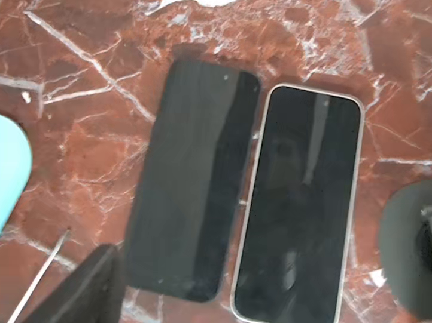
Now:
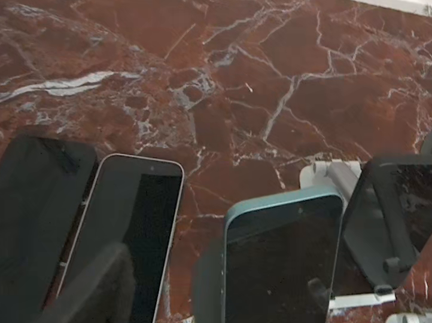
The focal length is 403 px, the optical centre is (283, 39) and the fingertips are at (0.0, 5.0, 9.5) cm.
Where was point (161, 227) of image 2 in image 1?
[343, 172]
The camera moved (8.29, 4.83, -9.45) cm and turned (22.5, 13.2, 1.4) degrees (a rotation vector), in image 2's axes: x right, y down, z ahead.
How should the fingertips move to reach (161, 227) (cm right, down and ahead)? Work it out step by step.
In image 1: (343, 172)
Lens distortion: small
Corrected for the turn = (343, 172) rotated by (-22.5, -13.2, -1.4) degrees = (258, 383)
Disparity in y = 383 - 227 = 156 px
Pixels from centre = 383 - 39 = 344 px
Depth = (focal length * move down - pixels from centre * move ahead) / disparity = (403 * 4.83 - 344 * (-9.45)) / 156 = (1946.49 - (-3250.8)) / 156 = 5197.29 / 156 = 33.3 cm
Right of the camera ~ -10.1 cm
Down from the camera ~ 14.6 cm
From the fingertips = (right, down, depth) - fingertips = (-10.1, 14.6, 33.3) - (0.0, 5.0, 9.5) = (-10.1, 9.6, 23.8) cm
Between the fingers? no
